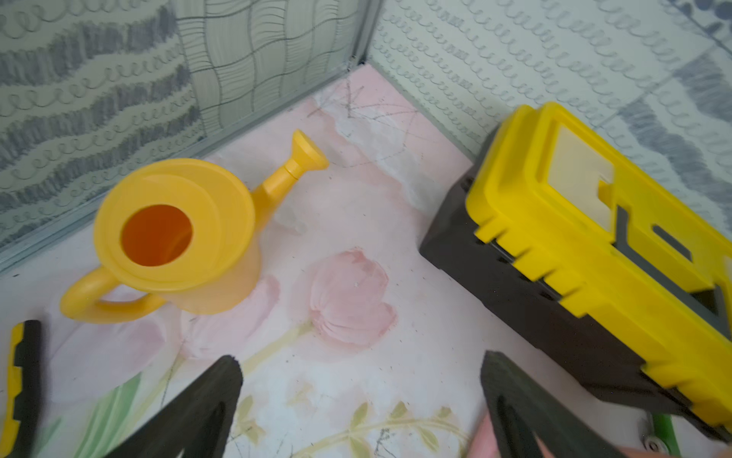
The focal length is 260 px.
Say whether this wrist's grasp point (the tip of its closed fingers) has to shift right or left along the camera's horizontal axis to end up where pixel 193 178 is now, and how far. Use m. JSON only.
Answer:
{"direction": "left", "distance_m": 0.124}

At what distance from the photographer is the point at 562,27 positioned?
0.332 metres

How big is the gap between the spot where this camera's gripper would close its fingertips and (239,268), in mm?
136

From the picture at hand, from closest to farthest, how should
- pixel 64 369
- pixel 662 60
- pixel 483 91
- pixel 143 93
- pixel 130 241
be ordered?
1. pixel 130 241
2. pixel 64 369
3. pixel 143 93
4. pixel 662 60
5. pixel 483 91

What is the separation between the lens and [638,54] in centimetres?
30.4

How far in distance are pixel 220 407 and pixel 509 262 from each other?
243 millimetres

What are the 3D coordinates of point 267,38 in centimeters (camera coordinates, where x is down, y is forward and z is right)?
(-23.3, 34.7, -12.7)

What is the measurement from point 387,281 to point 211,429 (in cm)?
26.7

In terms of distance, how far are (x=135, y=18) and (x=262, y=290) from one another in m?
0.261

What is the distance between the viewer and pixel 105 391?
0.220 m

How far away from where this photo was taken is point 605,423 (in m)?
0.353

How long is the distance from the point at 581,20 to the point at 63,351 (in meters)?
0.638

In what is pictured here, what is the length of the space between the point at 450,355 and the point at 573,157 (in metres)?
0.248

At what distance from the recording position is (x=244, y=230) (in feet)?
0.618

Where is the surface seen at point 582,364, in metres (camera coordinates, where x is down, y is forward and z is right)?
(0.168, 0.325, 0.281)

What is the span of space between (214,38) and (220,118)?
111 millimetres

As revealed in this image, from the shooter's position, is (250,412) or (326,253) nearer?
(250,412)

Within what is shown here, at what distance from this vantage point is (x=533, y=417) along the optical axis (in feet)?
0.232

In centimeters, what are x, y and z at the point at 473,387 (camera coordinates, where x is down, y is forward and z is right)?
(19.0, 31.8, 13.9)

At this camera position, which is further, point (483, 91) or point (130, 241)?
point (483, 91)

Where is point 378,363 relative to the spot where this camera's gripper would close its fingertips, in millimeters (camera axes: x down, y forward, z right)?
(100, 199, 20)

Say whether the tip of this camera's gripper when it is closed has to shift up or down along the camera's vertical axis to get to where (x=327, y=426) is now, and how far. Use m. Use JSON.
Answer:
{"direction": "down", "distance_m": 0.141}

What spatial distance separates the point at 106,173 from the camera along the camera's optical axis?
0.994 feet

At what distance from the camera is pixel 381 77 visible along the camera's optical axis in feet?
1.607

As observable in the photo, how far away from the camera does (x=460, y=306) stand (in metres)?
0.355

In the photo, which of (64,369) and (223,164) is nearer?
(64,369)

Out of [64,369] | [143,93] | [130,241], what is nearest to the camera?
[130,241]
